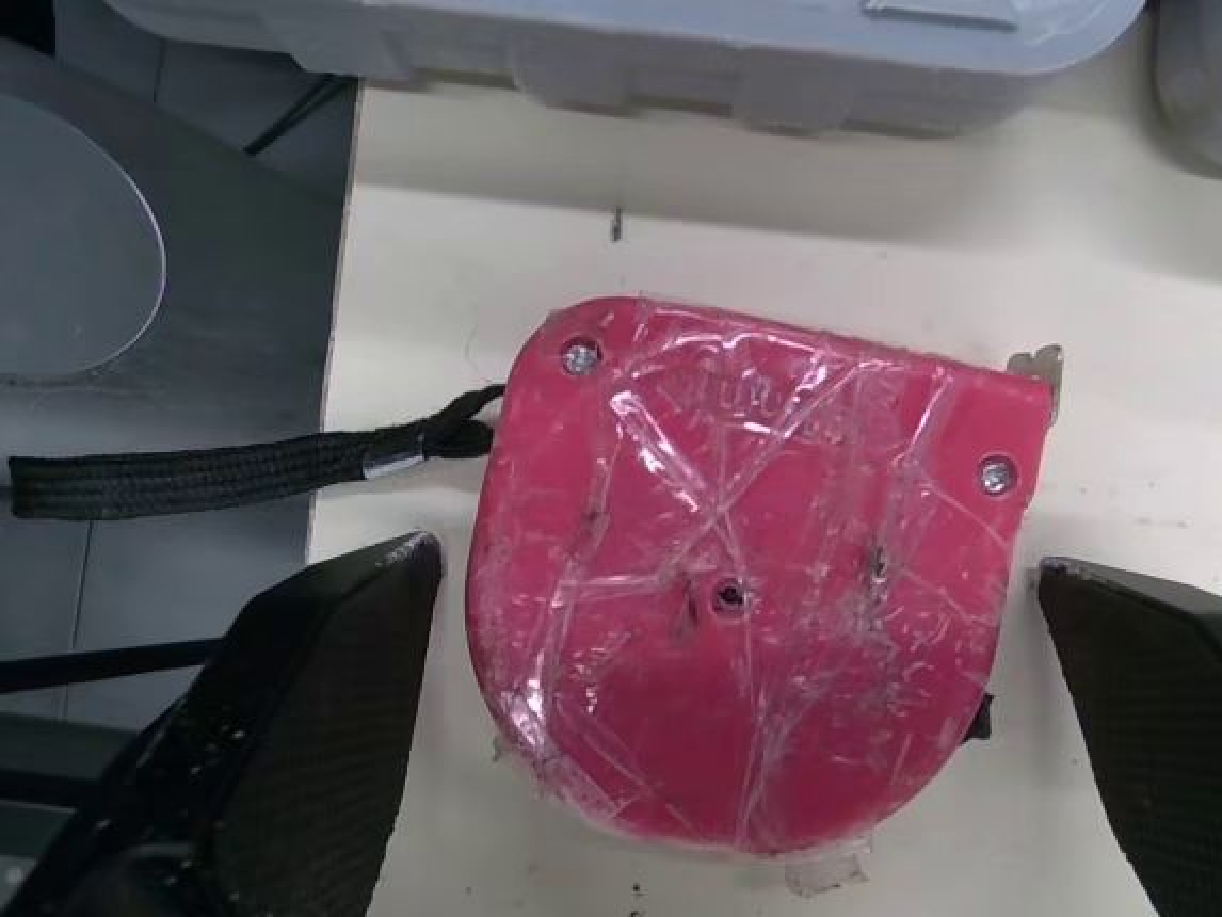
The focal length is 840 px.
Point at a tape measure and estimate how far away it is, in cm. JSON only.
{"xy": [747, 578], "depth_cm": 8.6}
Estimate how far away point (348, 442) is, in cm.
9.9
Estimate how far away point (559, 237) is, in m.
0.103
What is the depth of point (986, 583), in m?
0.088
